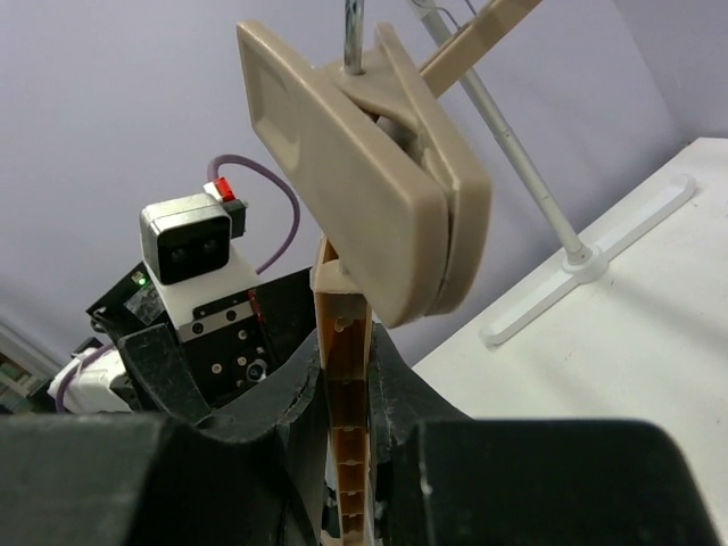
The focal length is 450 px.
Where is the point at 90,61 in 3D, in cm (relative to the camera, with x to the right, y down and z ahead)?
(-37.3, -29.0, 60.1)

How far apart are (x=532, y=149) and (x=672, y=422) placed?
458 mm

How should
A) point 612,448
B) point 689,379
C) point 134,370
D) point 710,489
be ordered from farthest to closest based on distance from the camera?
point 689,379
point 710,489
point 134,370
point 612,448

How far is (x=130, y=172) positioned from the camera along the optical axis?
654 mm

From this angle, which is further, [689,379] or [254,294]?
[689,379]

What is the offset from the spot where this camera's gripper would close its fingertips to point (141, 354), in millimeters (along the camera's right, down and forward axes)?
(-102, 18, 64)

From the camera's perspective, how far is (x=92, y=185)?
65.3 centimetres

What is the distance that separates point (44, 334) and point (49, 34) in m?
0.445

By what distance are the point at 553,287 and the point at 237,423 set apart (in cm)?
65.3

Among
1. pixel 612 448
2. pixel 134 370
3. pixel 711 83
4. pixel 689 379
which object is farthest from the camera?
pixel 711 83

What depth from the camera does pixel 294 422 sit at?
72mm

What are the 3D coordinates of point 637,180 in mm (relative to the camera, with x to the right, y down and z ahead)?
(465, -164, 764)

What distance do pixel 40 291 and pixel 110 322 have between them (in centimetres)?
52.4

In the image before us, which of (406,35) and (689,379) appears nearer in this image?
(689,379)

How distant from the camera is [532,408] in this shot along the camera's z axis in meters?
0.542

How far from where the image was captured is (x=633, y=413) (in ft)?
1.487

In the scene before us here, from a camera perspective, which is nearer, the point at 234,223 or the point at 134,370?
the point at 134,370

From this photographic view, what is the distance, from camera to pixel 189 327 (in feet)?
0.816

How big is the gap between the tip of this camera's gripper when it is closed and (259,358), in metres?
0.137

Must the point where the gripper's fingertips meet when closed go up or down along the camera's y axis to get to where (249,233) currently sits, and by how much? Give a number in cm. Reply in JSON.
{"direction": "up", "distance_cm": 8.6}

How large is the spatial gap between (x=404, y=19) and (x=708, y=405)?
59.5 centimetres

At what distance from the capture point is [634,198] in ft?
2.328

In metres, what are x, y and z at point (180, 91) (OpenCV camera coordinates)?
(-0.262, -0.260, 0.628)

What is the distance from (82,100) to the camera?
2.018 feet

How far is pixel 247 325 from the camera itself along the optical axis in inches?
10.52

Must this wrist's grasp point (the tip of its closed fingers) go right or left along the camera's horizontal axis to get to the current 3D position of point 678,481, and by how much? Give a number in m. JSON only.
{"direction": "right", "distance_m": 0.028}

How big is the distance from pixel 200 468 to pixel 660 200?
0.752m
